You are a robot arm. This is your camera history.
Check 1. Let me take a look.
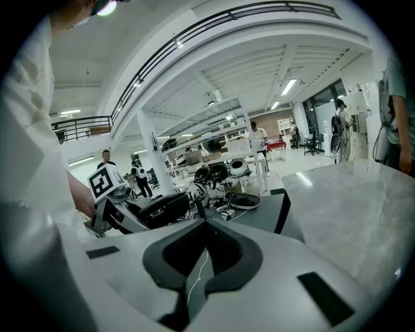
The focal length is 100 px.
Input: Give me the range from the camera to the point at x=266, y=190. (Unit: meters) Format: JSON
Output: {"estimate_m": 1.9}
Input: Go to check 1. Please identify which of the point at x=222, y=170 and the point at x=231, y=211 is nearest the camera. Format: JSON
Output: {"estimate": "point at x=231, y=211"}
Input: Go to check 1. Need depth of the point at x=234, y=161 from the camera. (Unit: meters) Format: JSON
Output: {"estimate_m": 1.6}
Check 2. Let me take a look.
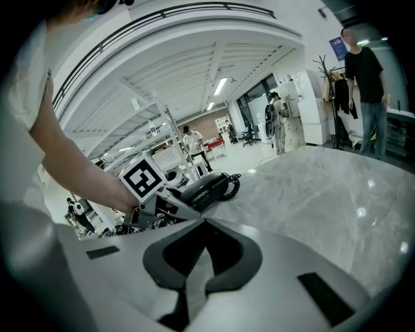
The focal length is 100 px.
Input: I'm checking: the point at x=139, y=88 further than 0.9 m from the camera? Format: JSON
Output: {"estimate": true}
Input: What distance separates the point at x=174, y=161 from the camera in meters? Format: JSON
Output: {"estimate_m": 1.3}
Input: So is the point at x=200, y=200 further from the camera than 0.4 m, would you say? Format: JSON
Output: {"estimate": false}
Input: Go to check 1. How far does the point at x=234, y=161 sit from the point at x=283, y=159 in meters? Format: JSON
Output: {"estimate_m": 3.1}
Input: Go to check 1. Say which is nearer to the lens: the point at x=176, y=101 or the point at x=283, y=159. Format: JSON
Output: {"estimate": "point at x=176, y=101"}
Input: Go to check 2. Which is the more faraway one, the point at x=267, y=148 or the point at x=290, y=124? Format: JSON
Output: {"estimate": "point at x=267, y=148"}
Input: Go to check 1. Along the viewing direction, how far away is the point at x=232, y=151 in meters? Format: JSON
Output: {"estimate_m": 1.5}
